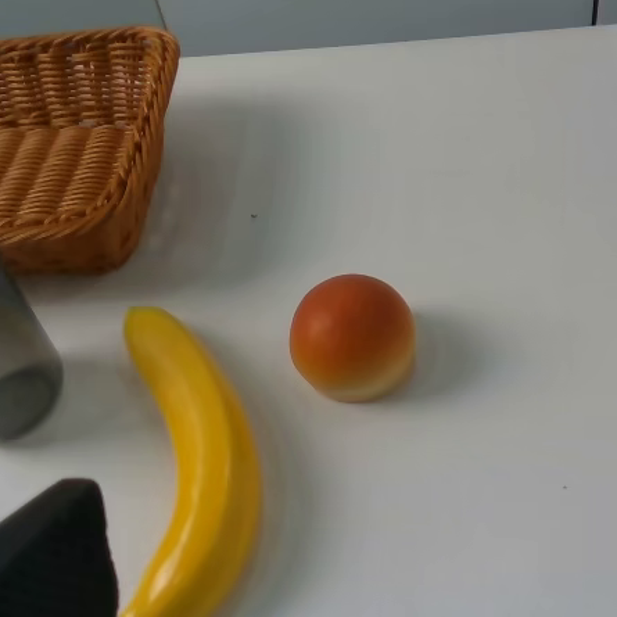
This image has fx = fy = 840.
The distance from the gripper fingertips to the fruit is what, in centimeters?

29.5 centimetres.

